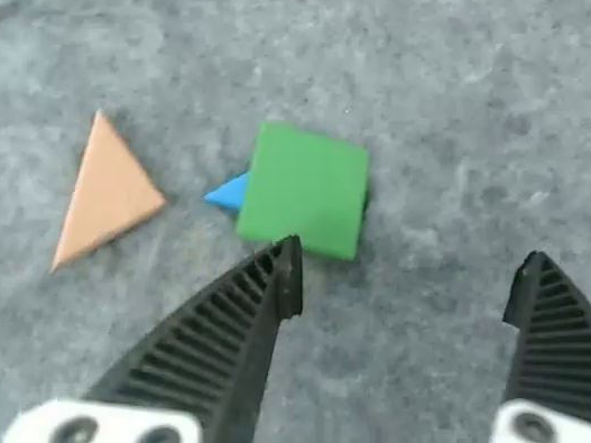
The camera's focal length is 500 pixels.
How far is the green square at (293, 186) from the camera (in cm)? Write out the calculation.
Real size ~ 3.5 cm
Edges: (249, 177), (364, 202)
Apparent size = sqrt((364 - 249)**2 + (202 - 177)**2) = 118 px
Depth = focal length * real size / apparent size = 500 * 3.5 / 118 = 14.8 cm
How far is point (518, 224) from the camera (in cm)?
17.9
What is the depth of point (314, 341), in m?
0.156
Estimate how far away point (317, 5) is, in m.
0.179
